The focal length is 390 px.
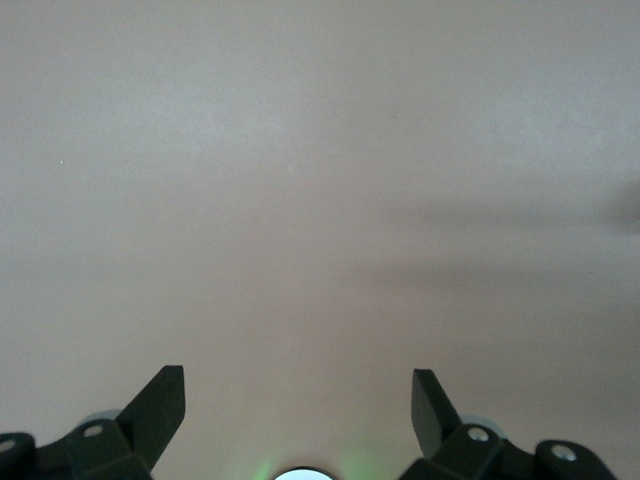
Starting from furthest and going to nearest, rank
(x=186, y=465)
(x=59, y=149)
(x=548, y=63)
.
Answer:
(x=186, y=465), (x=59, y=149), (x=548, y=63)

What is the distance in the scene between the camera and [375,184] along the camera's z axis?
1.908ft

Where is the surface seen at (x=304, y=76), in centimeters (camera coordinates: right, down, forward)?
(-2.7, -24.0, 55.1)

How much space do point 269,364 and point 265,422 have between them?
0.370 feet

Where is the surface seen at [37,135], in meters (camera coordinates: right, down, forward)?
(-0.430, -0.164, 0.578)

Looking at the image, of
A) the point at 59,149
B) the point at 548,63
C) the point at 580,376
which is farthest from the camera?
the point at 580,376

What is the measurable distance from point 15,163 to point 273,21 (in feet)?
1.462

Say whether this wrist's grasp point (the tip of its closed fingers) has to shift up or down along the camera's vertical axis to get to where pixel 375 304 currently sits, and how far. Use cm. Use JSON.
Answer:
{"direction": "down", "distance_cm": 3.4}

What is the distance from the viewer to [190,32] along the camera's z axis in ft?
1.778

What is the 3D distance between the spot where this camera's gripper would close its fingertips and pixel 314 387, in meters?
0.525

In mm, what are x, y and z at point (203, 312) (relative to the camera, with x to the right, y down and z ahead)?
(-196, 112, 633)

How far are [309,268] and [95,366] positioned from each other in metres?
0.410

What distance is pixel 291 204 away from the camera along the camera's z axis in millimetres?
591

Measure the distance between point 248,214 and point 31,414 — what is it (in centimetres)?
53.8

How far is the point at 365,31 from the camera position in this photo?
0.536m

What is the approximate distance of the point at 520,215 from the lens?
58.5 cm

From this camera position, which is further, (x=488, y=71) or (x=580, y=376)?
(x=580, y=376)

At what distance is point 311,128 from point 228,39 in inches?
6.63

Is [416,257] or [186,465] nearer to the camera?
[416,257]

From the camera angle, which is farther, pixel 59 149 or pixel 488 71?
pixel 59 149

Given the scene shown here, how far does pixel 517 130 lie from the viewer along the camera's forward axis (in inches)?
22.00

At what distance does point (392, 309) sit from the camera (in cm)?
62.3

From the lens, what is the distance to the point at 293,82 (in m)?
0.553

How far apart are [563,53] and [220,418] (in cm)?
78.1

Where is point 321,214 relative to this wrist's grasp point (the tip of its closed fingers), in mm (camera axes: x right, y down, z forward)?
(8, -108, 429)

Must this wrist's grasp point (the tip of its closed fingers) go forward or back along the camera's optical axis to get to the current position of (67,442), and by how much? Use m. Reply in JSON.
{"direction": "back", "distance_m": 0.064}

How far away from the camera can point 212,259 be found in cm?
61.4
